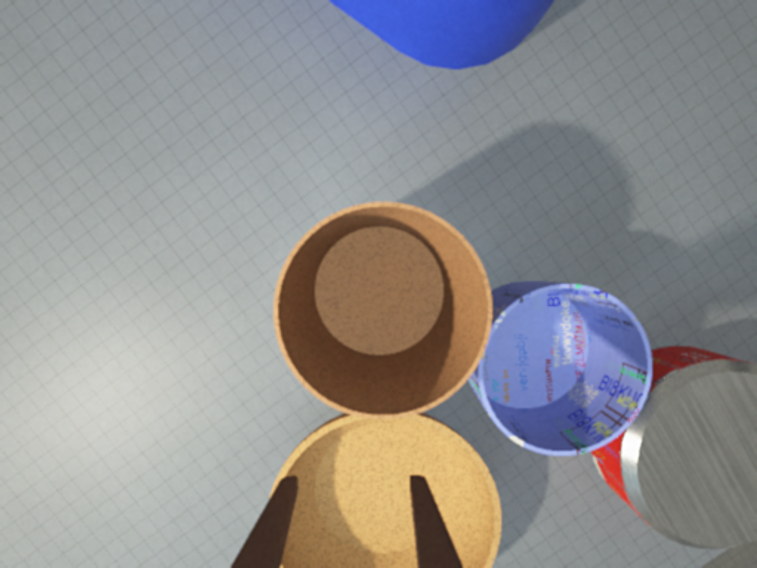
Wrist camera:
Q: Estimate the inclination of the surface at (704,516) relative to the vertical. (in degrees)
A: 90
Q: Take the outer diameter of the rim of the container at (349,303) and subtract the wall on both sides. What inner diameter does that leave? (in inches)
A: 2.5
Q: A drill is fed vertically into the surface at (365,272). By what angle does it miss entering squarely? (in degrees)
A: 0
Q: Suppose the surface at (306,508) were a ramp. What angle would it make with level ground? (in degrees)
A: 48
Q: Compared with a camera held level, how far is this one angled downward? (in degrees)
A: 86
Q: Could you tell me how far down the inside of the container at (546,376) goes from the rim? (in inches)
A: 1.6
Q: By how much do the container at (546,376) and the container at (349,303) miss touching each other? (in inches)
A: 0.4
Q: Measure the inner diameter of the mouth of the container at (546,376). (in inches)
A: 2.5
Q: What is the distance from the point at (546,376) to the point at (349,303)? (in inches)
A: 4.1
